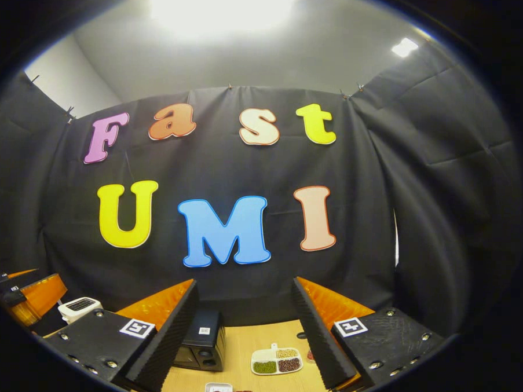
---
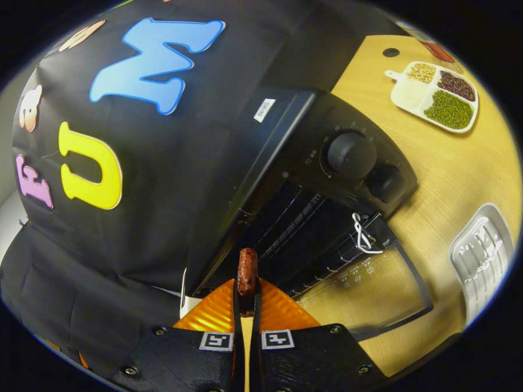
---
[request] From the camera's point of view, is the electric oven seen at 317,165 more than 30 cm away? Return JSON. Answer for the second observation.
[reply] {"estimate": false}
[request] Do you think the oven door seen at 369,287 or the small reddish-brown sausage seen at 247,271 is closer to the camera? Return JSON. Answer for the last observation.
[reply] {"estimate": "small reddish-brown sausage"}
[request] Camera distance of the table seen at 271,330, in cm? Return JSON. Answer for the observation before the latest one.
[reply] {"estimate_cm": 55.3}
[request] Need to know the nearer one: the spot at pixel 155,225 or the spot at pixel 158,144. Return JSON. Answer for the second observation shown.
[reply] {"estimate": "spot at pixel 158,144"}
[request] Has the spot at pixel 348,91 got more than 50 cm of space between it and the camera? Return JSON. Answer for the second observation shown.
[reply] {"estimate": false}
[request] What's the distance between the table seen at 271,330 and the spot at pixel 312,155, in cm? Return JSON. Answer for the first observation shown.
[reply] {"estimate_cm": 86.5}
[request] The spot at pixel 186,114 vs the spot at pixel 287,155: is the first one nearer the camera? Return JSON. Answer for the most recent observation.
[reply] {"estimate": false}
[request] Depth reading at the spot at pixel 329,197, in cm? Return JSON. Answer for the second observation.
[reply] {"estimate_cm": 15.3}
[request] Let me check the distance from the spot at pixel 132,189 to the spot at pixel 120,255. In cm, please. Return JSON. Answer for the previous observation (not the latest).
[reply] {"estimate_cm": 32.8}
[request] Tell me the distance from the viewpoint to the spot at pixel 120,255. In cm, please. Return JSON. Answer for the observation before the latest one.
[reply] {"estimate_cm": 57.2}
